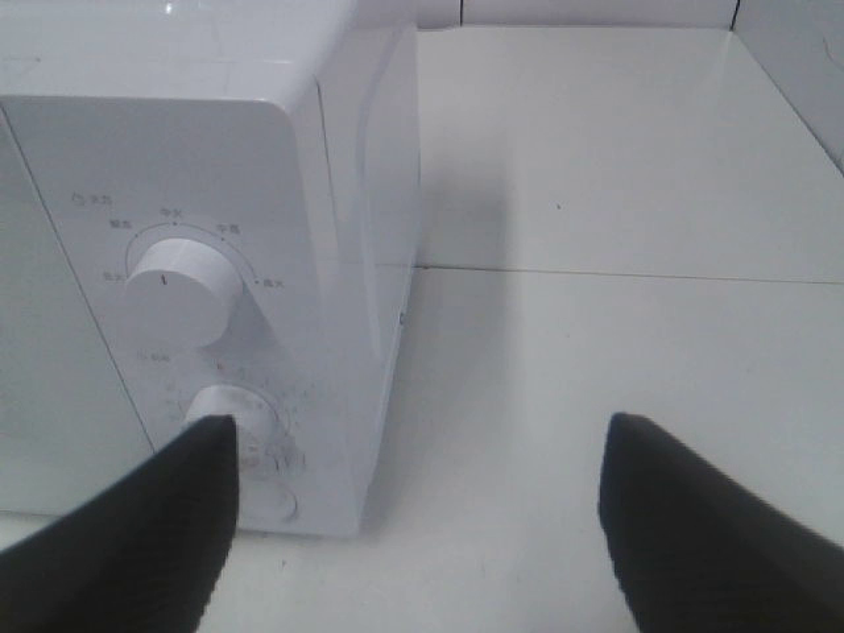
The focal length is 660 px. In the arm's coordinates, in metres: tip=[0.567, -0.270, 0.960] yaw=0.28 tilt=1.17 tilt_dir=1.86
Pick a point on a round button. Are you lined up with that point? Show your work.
Round button: at (182, 286)
Spot straight below the gripper: below the picture
Offset right in the picture ≈ -0.080 m
Offset up in the picture ≈ 0.098 m
Picture right, in the arm's axes = (cos(yaw), sin(yaw)) = (cos(0.28), sin(0.28)) = (0.961, 0.276)
Picture up, in the arm's axes = (-sin(yaw), cos(yaw)) = (-0.276, 0.961)
Move = offset right * picture right + offset up * picture up = -0.080 * (0.961, 0.276) + 0.098 * (-0.276, 0.961) = (-0.104, 0.072) m
New position = tip + move = (0.567, -0.270) + (-0.104, 0.072) = (0.463, -0.198) m
Length of the move = sqrt((-0.104)^2 + 0.072^2) = 0.126 m
Lined up (within 0.02 m)? 0.126 >= 0.02, so no
